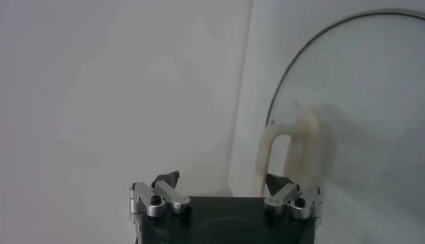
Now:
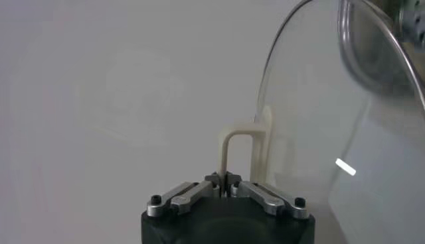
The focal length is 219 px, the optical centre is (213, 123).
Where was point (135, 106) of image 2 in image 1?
out of view
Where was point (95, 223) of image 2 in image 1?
out of view
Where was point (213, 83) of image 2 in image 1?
[61, 32]
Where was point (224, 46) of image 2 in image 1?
out of view
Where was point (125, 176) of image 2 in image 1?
out of view
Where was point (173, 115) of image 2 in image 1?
[12, 75]
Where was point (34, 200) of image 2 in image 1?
out of view
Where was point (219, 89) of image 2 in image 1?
[70, 40]
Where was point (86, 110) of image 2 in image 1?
out of view
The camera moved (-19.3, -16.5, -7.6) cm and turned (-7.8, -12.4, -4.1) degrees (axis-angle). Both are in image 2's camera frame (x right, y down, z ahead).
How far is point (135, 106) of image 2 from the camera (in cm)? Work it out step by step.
In image 1: out of view, so can't triangulate
Depth ≈ 57.0 cm
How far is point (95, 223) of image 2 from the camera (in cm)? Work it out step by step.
In image 1: out of view, so can't triangulate
Depth ≈ 64.9 cm
